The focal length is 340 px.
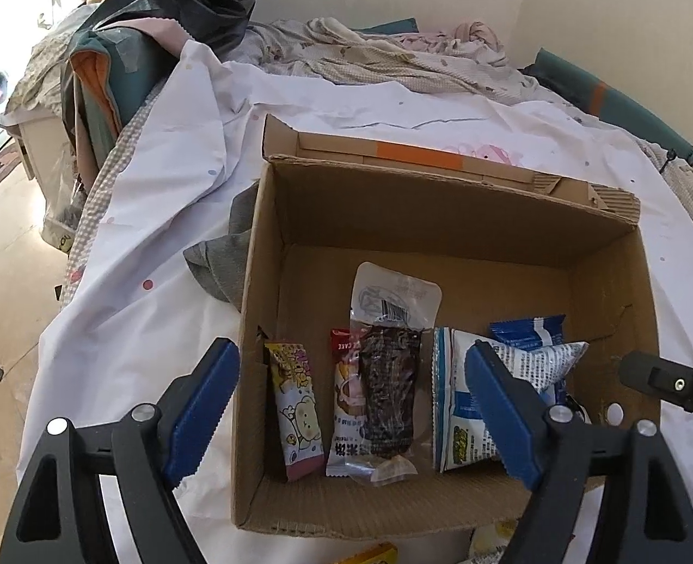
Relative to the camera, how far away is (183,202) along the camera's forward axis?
12.93 inches

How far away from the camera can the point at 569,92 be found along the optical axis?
3.265ft

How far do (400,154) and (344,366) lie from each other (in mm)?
232

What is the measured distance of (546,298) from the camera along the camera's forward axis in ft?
0.897

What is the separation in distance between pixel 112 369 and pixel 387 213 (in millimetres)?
250

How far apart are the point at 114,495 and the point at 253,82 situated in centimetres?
60.8

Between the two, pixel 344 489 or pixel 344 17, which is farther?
pixel 344 17

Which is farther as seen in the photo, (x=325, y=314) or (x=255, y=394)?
(x=325, y=314)

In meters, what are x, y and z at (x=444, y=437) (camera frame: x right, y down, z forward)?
(0.068, 0.110, 0.210)

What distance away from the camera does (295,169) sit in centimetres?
16.9

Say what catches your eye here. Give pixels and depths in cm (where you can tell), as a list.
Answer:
- grey cloth (224,266): 26.0 cm
- pink bear-print pack (295,413): 20.0 cm
- open cardboard box (376,514): 14.2 cm
- red-and-white pack (344,413): 21.5 cm
- dark clear-wrapped snack (390,386)

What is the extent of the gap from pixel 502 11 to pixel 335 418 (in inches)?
77.61

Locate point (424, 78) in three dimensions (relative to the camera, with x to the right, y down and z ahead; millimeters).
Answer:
(197, -505, 712)

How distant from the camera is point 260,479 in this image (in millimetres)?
176

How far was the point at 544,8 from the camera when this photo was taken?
1.033 metres

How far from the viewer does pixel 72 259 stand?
0.290 m

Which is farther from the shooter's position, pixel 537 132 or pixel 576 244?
pixel 537 132

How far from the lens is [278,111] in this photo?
18.05 inches
